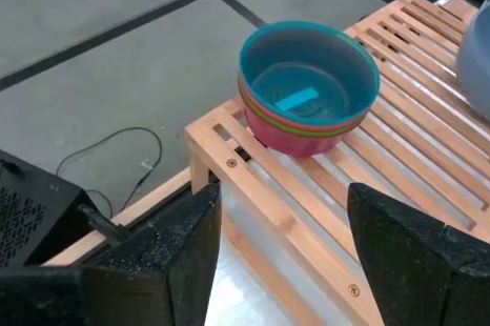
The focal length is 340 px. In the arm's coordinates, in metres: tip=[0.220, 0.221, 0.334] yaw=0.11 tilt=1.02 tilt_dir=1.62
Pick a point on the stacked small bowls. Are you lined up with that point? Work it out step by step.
Stacked small bowls: at (307, 84)
Where the gripper would land if lowered vertically: (245, 313)
Gap right in the picture ≈ 0.054 m
Gap up in the picture ≈ 0.195 m
Picture right, in the arm's axes = (cos(yaw), sin(yaw)) = (cos(0.11), sin(0.11)) = (0.994, 0.110)
Picture up, in the arm's axes = (-sin(yaw), cos(yaw)) = (-0.110, 0.994)
Move = gap right * picture right + gap up * picture up = 0.054 * (0.994, 0.110) + 0.195 * (-0.110, 0.994) = (0.032, 0.200) m
Target = tip + move = (0.220, 0.221) + (0.032, 0.200) = (0.252, 0.421) m
Distance to move = sqrt(0.032^2 + 0.200^2) = 0.203 m
Lined up (within 0.02 m)? 0.203 >= 0.02, so no
